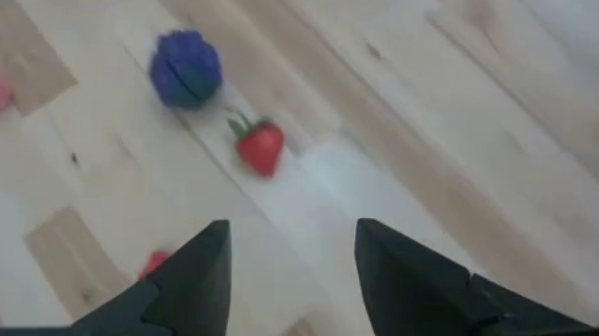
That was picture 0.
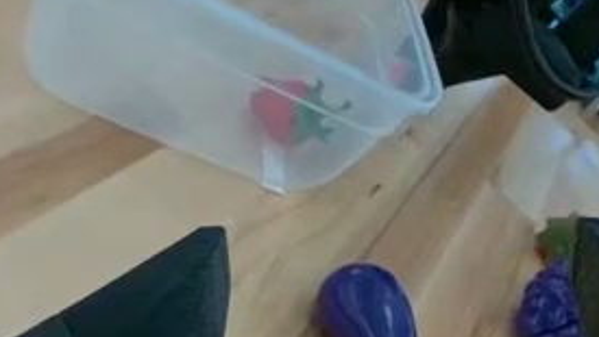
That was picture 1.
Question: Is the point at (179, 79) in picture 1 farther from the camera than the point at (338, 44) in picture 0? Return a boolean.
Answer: false

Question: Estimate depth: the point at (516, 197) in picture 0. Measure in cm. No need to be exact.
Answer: 33

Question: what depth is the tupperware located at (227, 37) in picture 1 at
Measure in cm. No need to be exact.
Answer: 26

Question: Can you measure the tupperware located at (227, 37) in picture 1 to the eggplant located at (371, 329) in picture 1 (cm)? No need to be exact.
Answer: 12

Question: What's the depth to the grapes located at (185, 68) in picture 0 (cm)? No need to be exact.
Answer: 27

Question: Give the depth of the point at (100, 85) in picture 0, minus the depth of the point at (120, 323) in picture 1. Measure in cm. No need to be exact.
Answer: 24

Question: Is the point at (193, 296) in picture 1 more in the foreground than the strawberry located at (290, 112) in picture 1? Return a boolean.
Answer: true

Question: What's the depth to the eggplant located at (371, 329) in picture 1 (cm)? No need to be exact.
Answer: 28

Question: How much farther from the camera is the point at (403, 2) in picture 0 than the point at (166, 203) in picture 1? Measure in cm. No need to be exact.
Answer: 7

